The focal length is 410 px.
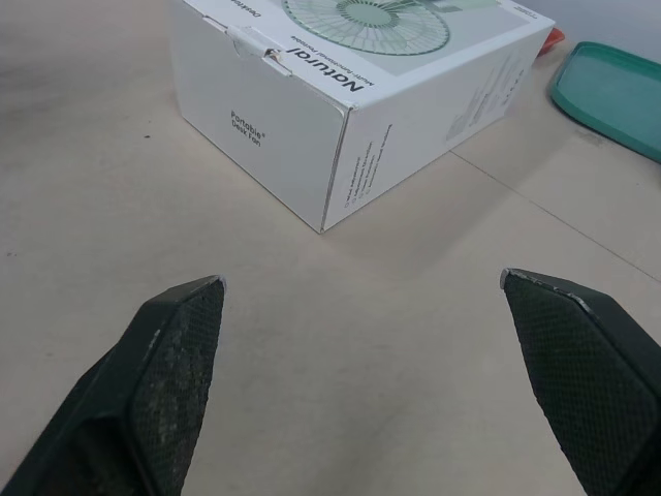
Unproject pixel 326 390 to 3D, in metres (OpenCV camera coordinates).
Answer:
(-0.001, 0.060, 0.172)

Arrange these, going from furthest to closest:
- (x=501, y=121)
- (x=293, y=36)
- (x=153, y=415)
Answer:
(x=501, y=121) → (x=293, y=36) → (x=153, y=415)

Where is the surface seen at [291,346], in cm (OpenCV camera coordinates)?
(-1.7, 4.5, 18.4)

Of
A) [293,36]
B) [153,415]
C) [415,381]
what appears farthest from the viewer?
[293,36]

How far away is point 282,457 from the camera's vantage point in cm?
14.8

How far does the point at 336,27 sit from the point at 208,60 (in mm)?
78

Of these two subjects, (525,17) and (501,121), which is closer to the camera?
(525,17)

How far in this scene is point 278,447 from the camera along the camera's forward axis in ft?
0.49

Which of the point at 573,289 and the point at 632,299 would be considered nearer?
the point at 573,289

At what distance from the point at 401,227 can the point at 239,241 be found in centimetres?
9.8

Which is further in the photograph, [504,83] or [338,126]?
[504,83]

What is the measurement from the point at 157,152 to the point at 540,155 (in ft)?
0.99

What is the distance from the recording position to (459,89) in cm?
25.6

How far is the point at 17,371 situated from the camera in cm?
15.7

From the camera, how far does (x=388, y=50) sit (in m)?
0.23

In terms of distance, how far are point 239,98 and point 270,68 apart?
0.120 feet

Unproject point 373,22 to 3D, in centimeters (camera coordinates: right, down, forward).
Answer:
(2.8, -14.2, 25.0)

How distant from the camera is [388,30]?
24.6 centimetres

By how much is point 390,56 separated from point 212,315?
0.624 ft

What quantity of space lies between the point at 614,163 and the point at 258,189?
1.054ft

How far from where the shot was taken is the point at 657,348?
0.201ft

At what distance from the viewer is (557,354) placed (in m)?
0.08

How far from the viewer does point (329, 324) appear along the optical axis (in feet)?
0.64
